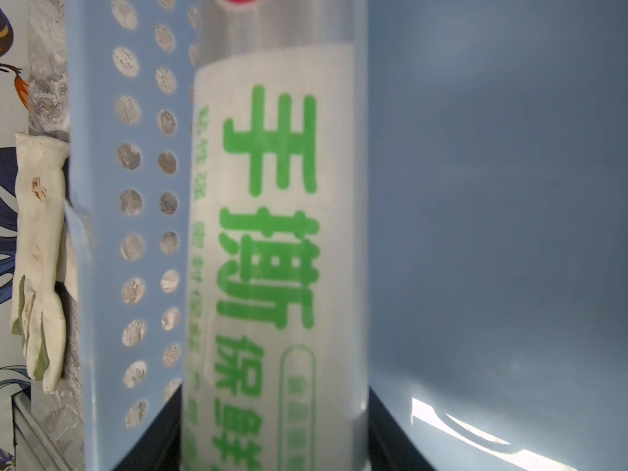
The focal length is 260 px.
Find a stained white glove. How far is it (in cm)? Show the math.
Pixel: (36, 319)
Endpoints: (36, 380), (42, 136)
Apparent span = sqrt((42 - 36)^2 + (380 - 136)^2) = 244 px
Real span ≈ 24.8 cm
Depth = focal length * real span / apparent span = 260 * 24.8 / 244 = 26.4 cm
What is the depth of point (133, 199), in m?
0.096
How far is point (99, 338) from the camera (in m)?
0.089
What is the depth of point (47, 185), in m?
0.264
